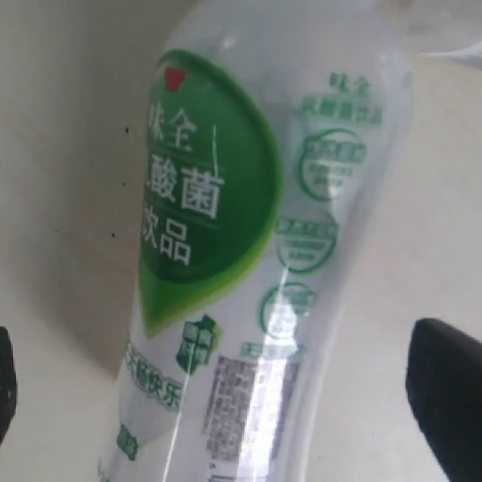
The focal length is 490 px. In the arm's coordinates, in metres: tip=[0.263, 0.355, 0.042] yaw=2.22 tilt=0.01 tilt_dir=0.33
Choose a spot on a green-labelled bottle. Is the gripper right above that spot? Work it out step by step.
Green-labelled bottle: at (227, 251)
Where the gripper would land: (211, 360)
Error right in the image ≈ 0.003 m
Error up in the image ≈ 0.029 m
Image right, in the arm's axes = (cos(yaw), sin(yaw)) = (cos(2.22), sin(2.22)) = (-0.605, 0.797)
Image up, in the arm's axes = (-sin(yaw), cos(yaw)) = (-0.797, -0.605)
Move = error right × image right + error up × image up = 0.003 × (-0.605, 0.797) + 0.029 × (-0.797, -0.605) = (-0.025, -0.015) m
Target = tip + move = (0.263, 0.355) + (-0.025, -0.015) = (0.238, 0.340) m
Length of the move = √((-0.025)² + (-0.015)²) = 0.029 m
Lined up (within 0.02 m)? 0.029 ≥ 0.02, so no
